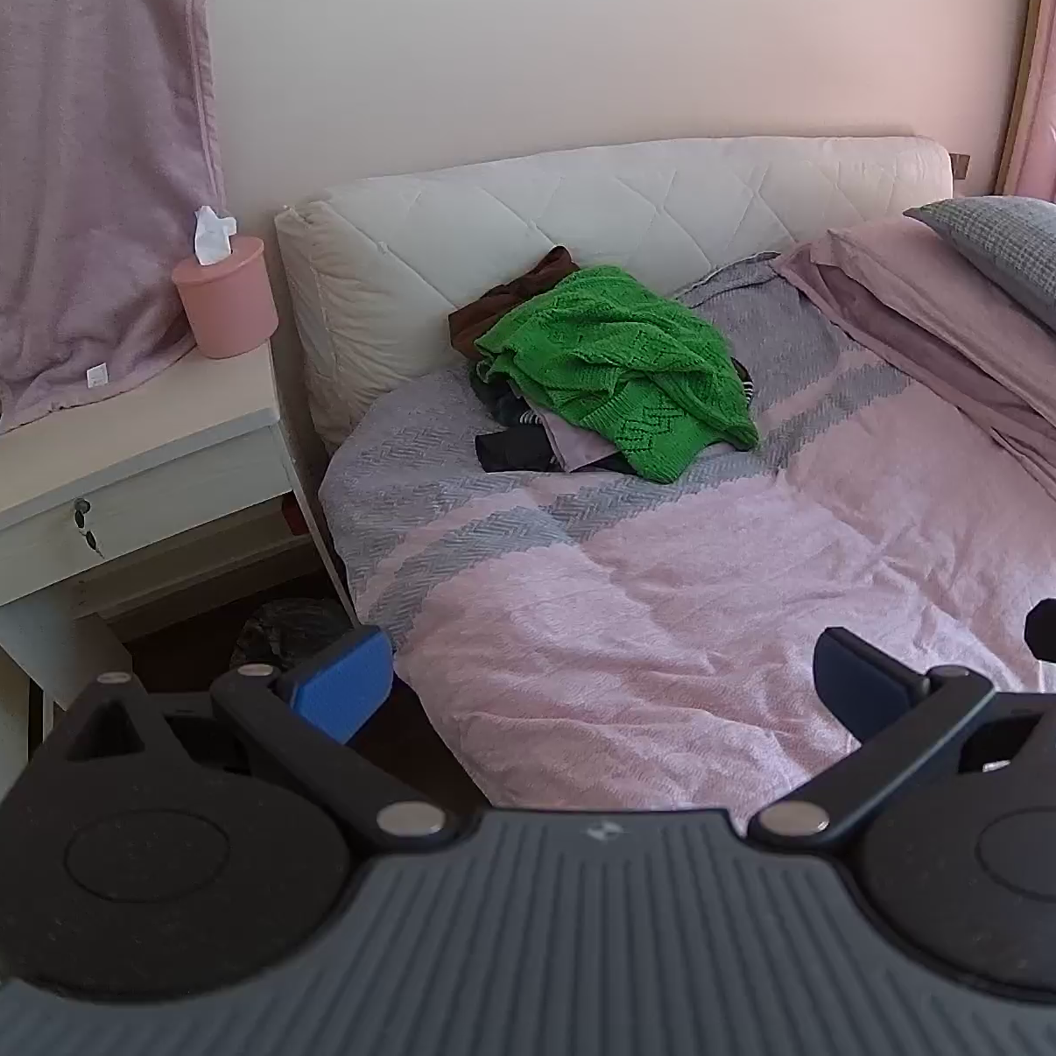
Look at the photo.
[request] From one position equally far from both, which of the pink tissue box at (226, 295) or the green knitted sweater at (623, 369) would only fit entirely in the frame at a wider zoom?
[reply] the green knitted sweater
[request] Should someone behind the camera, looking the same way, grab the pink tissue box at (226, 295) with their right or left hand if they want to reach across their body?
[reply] right
